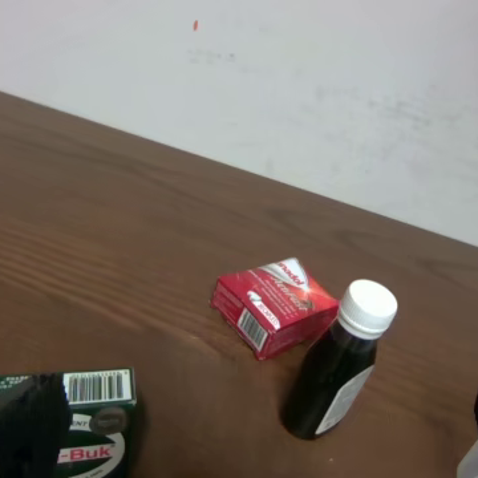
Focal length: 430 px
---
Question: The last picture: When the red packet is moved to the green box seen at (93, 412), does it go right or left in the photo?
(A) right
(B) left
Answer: B

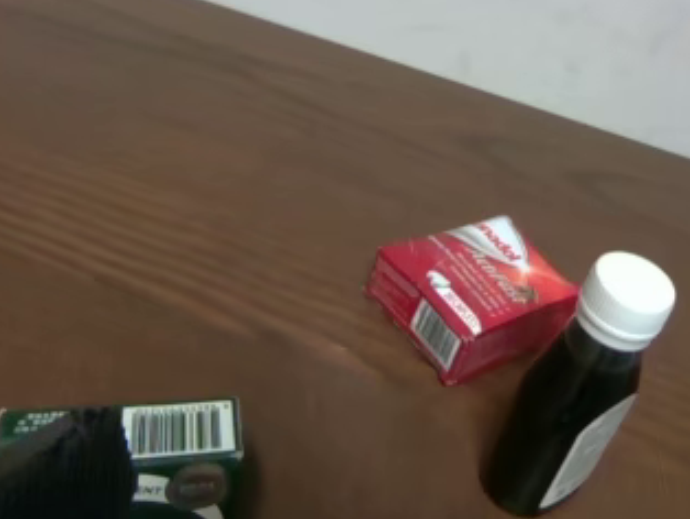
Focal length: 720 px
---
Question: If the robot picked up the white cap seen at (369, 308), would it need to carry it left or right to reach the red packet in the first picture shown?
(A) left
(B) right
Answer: A

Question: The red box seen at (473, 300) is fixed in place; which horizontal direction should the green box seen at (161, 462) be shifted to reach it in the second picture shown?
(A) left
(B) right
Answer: B

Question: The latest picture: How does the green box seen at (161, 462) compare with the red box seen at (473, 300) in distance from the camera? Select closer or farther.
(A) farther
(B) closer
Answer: B

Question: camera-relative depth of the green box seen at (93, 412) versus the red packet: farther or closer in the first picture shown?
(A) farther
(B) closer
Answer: B

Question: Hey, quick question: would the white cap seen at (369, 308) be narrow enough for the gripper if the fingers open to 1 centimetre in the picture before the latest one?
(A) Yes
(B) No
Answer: B

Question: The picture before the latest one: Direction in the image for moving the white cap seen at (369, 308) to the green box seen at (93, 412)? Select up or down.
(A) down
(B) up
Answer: A

